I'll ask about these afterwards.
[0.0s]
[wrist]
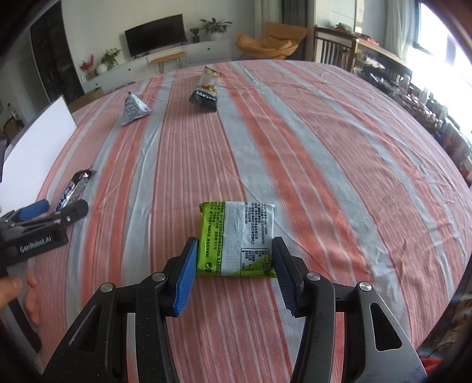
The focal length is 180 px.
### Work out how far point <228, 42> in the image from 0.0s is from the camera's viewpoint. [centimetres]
195.1

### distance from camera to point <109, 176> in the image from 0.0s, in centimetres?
18.5

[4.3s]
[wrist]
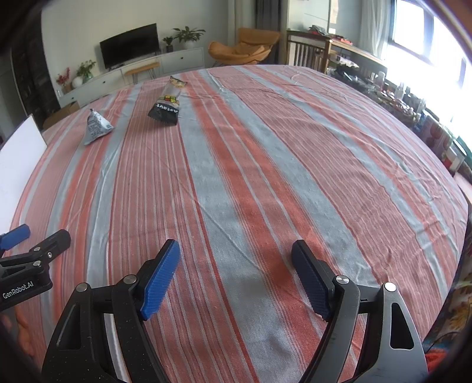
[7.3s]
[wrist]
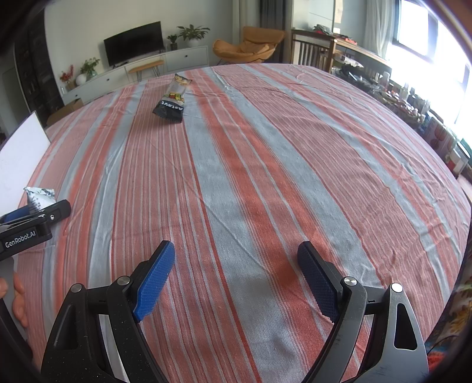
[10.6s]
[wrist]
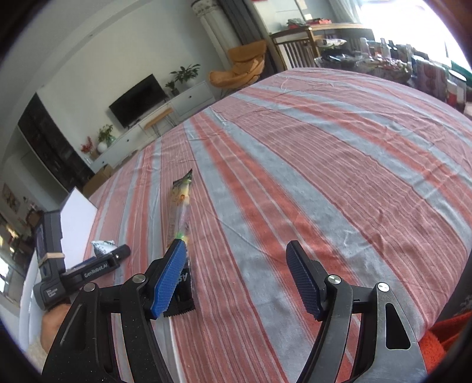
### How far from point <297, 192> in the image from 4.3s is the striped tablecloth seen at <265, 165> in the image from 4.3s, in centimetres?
4.3

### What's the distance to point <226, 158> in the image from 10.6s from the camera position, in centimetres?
29.4

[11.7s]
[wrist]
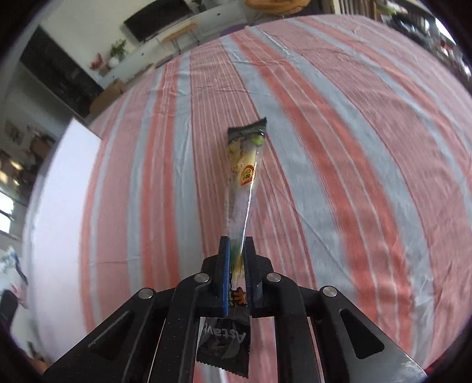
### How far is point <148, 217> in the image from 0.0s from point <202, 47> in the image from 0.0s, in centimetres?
279.3

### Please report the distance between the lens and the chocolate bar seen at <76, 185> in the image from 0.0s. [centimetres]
16.2

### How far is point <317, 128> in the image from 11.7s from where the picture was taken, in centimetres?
15.9

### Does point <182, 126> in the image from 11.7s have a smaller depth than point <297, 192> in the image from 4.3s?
No.

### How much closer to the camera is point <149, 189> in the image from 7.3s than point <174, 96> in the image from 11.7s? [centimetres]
12.1

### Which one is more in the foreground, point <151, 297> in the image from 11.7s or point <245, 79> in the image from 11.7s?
point <151, 297> in the image from 11.7s

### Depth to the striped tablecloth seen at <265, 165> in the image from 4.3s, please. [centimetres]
17.6

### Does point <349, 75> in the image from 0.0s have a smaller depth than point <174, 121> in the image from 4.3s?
No.

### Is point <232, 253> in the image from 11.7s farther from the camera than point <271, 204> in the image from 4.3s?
No.

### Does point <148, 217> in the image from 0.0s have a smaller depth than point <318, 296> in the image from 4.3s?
No.

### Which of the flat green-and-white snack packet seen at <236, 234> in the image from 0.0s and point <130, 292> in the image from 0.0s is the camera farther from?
flat green-and-white snack packet seen at <236, 234> in the image from 0.0s

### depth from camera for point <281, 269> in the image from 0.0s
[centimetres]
8.8

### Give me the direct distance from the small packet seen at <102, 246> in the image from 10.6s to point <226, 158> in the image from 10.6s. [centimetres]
24.9

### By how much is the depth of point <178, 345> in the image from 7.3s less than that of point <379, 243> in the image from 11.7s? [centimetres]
2.4

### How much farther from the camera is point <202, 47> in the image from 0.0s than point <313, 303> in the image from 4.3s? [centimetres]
186.4

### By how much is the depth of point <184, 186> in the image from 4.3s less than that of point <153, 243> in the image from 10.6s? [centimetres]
7.0

